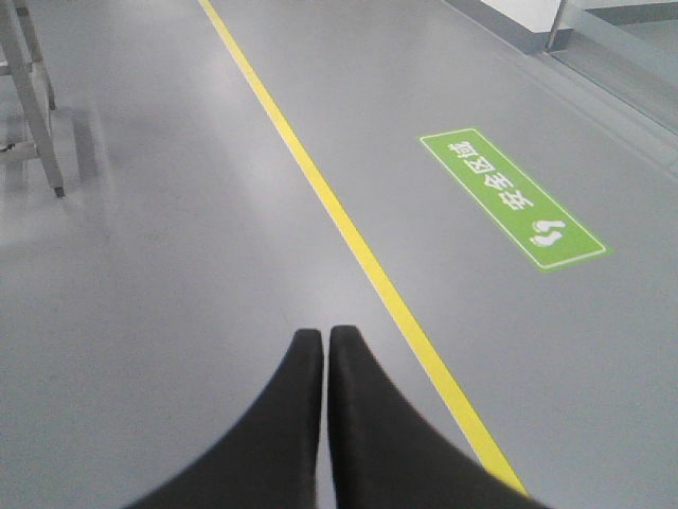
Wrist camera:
Check whether the distance from the camera to point x=134, y=260 is below 0.8 m.
(A) Yes
(B) No
Answer: B
Is it point x=664, y=91 or point x=489, y=249 that's farther from the camera?
(A) point x=489, y=249
(B) point x=664, y=91
Answer: B
Okay, how far behind point x=287, y=451 does point x=204, y=291 sit?
(A) 1.33 m
(B) 0.48 m
(C) 0.80 m
Answer: A
What is the Euclidean distance between point x=204, y=433 and point x=204, y=291?
(A) 0.59 m
(B) 0.40 m
Answer: B
